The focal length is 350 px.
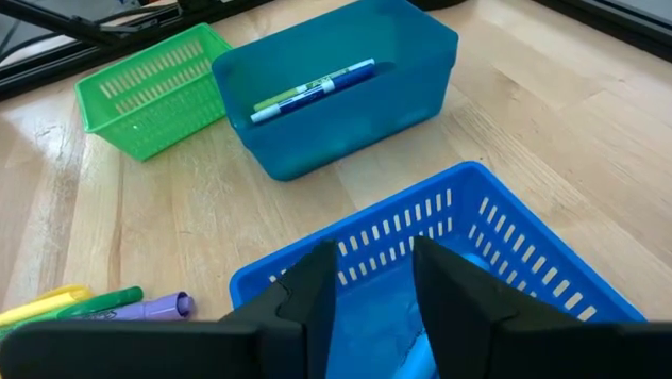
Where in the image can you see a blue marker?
(419, 355)

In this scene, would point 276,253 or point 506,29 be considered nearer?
point 276,253

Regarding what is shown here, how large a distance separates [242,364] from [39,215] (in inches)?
15.32

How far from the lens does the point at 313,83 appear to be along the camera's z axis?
13.61 inches

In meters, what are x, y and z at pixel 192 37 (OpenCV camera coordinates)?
(-0.158, -0.168, 0.383)

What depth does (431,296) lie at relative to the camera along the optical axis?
89mm

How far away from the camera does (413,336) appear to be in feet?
0.641

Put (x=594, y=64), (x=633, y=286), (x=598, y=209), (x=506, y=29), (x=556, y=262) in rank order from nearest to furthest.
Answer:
1. (x=556, y=262)
2. (x=633, y=286)
3. (x=598, y=209)
4. (x=594, y=64)
5. (x=506, y=29)

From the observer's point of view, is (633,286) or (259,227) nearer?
(633,286)

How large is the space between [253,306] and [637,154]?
1.011 ft

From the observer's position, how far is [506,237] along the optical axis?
0.624 ft

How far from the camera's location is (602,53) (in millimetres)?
321

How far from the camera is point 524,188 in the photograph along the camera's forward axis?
24.8cm

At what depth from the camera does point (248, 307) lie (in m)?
0.064

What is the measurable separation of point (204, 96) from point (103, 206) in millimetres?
136

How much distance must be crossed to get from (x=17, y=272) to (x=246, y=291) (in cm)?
23.8

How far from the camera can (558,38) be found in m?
0.342

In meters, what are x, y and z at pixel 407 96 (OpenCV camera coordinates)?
(0.056, -0.073, 0.271)
